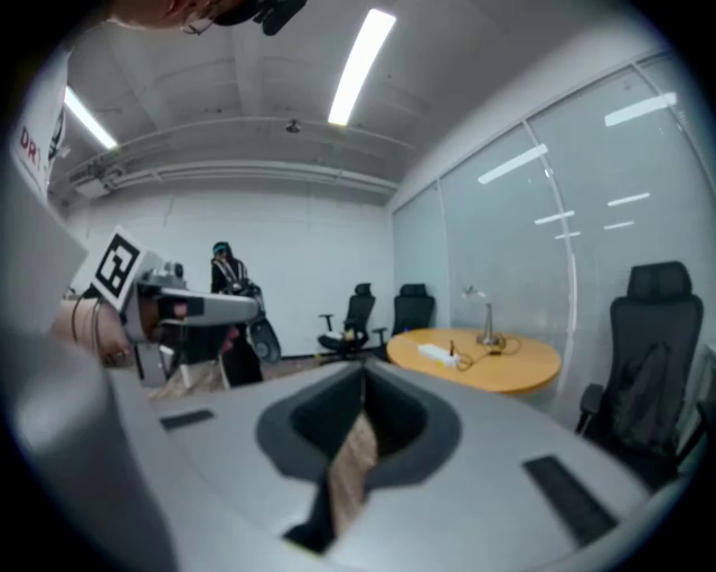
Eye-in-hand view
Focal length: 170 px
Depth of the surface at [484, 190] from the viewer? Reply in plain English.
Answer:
1.19 m or so.
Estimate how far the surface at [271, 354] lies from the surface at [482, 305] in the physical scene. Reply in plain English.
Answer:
roughly 2.00 m
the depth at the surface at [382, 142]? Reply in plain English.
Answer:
2.34 m from the camera.
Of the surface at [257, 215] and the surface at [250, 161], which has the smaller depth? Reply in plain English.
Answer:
The closer one is the surface at [250, 161].
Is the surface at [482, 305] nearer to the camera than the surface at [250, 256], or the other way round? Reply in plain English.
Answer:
It looks like the surface at [482, 305] is nearer.
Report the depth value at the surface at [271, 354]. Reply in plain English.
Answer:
1.43 m.
